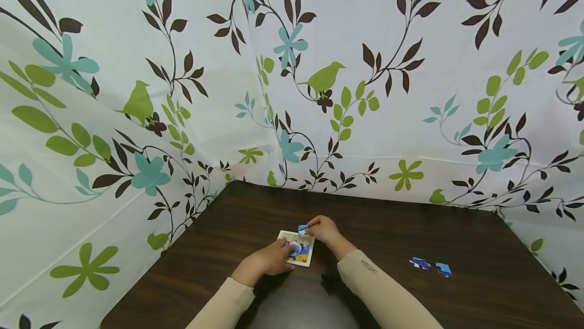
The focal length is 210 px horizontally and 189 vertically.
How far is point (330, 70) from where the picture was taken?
49.8cm

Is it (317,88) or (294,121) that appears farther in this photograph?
(294,121)

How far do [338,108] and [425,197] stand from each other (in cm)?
46.5

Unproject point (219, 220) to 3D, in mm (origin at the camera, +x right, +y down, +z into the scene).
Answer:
(-257, 211, 714)

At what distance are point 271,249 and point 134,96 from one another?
46.2 centimetres

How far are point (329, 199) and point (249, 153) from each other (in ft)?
1.194

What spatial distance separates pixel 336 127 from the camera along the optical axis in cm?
58.2

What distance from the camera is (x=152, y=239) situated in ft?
1.762

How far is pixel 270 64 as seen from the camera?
506 millimetres

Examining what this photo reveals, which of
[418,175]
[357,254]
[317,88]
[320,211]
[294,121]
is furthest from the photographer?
[320,211]

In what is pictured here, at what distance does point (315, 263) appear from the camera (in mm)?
568

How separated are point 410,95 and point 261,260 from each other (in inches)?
21.62

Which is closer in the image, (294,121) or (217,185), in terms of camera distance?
(294,121)

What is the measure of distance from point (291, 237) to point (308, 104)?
43.0 cm

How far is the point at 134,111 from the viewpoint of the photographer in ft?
1.311

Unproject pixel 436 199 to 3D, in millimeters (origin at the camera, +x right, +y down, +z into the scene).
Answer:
(478, 129, 704)

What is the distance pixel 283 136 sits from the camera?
61.7cm

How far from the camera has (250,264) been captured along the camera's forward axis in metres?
0.439

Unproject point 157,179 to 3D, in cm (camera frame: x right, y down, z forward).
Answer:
(-33.6, 4.2, 51.4)

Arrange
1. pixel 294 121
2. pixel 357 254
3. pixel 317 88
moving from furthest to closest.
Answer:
pixel 294 121
pixel 317 88
pixel 357 254

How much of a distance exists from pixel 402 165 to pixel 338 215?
0.923ft

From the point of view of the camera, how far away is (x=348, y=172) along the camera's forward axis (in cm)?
67.9
